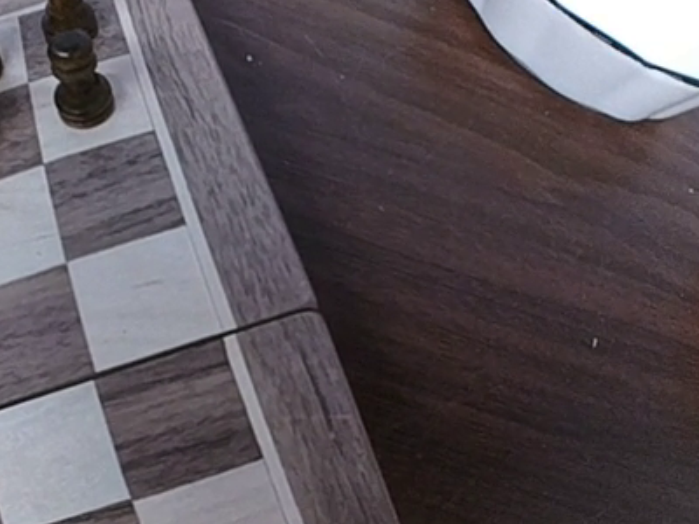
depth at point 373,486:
12.6 cm
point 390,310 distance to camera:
17.1 cm
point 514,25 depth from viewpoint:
20.1 cm
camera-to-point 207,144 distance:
15.0 cm
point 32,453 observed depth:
11.2 cm
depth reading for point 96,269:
13.1 cm
